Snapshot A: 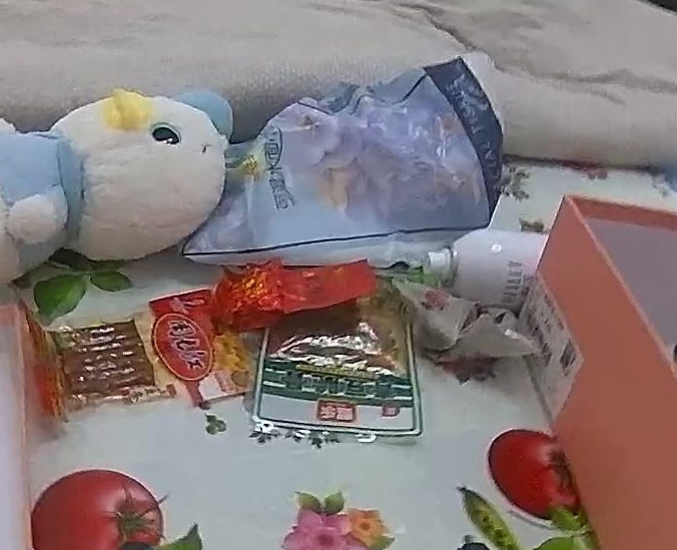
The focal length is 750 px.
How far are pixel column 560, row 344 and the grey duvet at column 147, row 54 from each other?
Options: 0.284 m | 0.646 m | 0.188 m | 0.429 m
0.429 m

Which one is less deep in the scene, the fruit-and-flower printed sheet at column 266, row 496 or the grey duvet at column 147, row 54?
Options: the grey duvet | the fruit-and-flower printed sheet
the fruit-and-flower printed sheet

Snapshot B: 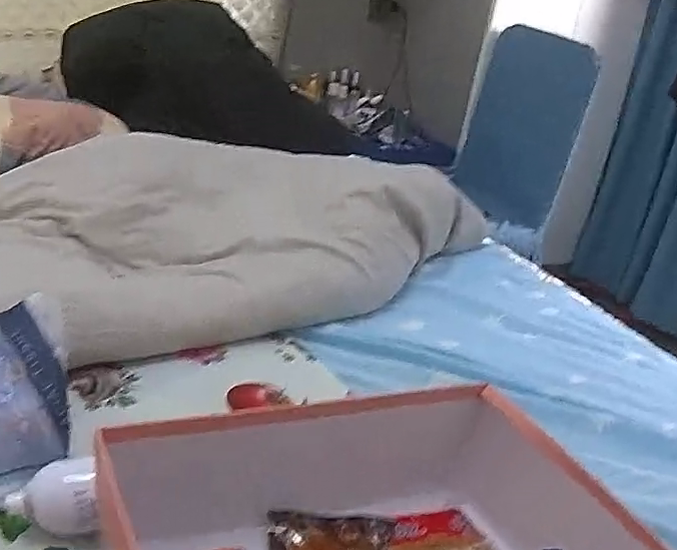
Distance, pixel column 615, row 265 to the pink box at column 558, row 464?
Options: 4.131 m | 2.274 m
2.274 m

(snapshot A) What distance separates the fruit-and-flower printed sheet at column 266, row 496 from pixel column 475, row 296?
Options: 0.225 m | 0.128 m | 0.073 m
0.225 m

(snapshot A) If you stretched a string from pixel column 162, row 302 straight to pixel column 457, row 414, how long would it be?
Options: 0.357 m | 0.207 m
0.207 m

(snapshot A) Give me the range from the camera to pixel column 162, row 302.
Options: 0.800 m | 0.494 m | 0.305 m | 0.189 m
0.494 m

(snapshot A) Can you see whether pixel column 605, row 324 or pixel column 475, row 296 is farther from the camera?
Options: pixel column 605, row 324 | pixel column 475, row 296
pixel column 475, row 296

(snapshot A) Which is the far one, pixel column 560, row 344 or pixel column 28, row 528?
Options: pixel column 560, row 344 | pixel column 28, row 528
pixel column 560, row 344

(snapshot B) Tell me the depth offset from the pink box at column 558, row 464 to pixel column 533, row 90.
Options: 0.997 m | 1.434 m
1.434 m

